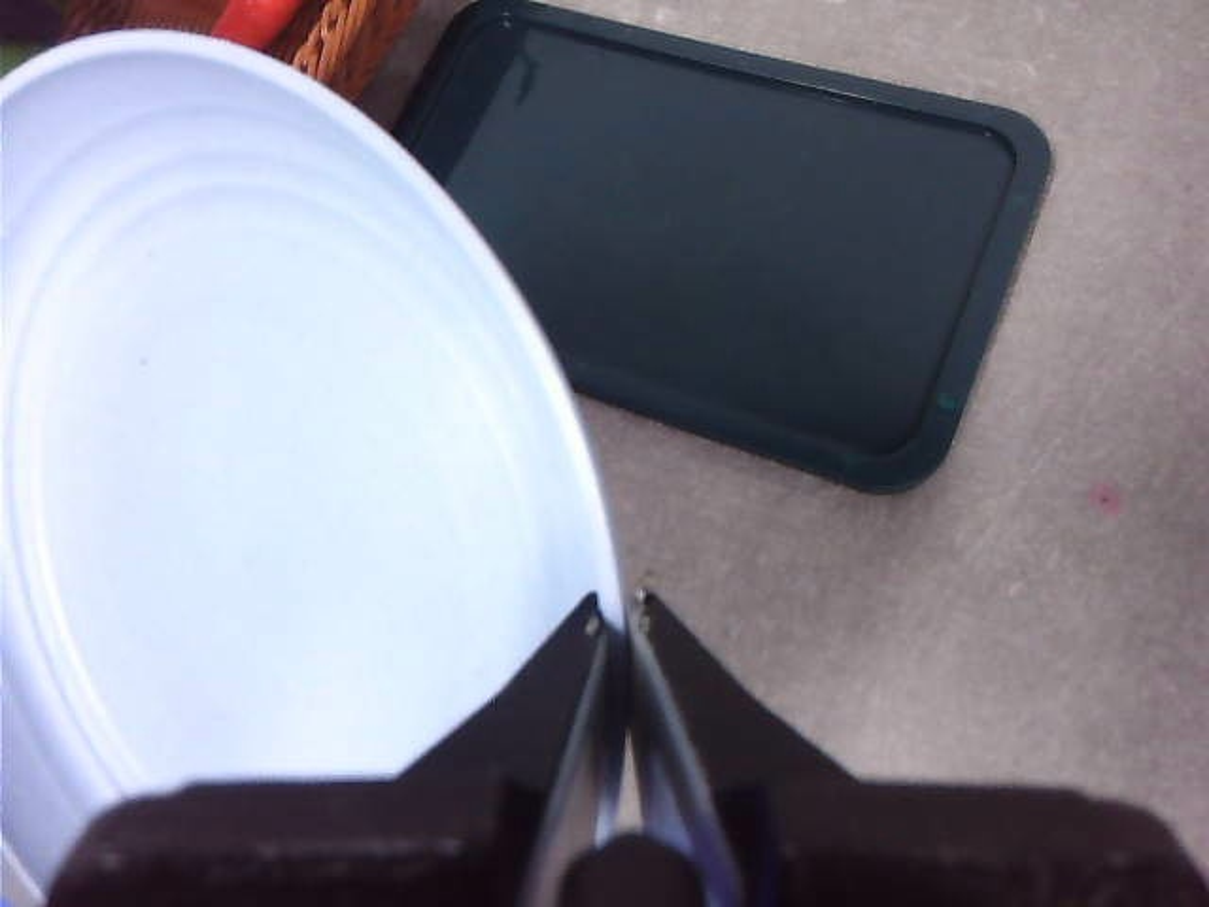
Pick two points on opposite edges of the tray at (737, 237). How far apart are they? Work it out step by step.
Physical size: about 27.6 cm
Opposite edges: (399, 114), (997, 322)
Size in the image = sqrt((997 - 399)^2 + (322 - 114)^2) = 633 px
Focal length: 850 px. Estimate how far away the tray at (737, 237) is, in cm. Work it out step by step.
Distance from the camera = focal length * physical size / size in the image = 850 * 27.6 / 633 = 37.1 cm
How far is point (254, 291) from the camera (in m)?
0.16
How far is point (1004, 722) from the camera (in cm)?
28.2
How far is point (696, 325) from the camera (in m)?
0.34
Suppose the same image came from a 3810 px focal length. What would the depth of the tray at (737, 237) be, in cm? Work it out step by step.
Distance from the camera = focal length * physical size / size in the image = 3810 * 27.6 / 633 = 166.1 cm
